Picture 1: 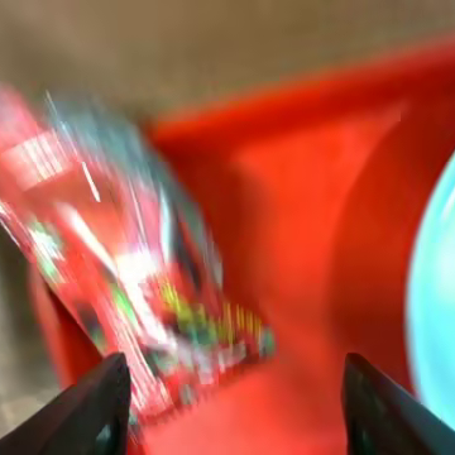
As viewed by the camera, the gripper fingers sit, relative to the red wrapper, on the right.
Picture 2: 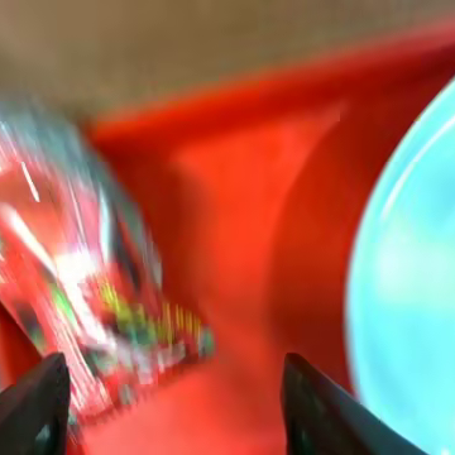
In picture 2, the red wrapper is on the left.
